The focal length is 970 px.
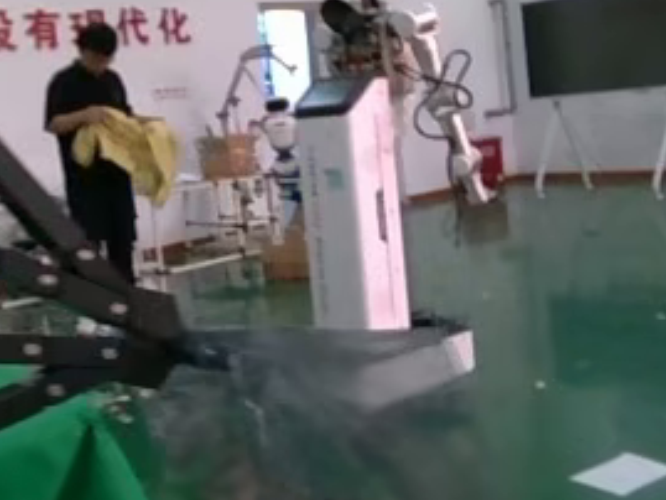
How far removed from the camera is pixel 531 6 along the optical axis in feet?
25.337

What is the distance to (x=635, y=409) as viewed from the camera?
10.947 feet

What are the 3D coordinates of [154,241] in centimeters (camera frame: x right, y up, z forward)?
(-113.3, 5.8, 610.3)

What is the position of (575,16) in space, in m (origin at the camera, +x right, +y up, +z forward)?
(1.839, 1.790, 7.443)

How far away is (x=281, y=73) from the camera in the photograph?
276.94 inches

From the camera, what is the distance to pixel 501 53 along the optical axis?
26.578 ft

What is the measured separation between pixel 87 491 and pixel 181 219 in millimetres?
5154

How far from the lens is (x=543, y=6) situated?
7.621 metres

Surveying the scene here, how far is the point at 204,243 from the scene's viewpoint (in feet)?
20.324

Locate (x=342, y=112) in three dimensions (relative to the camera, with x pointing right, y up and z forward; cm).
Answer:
(3.0, 46.4, 325.5)

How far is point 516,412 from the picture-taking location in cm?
340.4

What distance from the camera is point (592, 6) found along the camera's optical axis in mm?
7356

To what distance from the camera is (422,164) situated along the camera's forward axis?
7405 millimetres
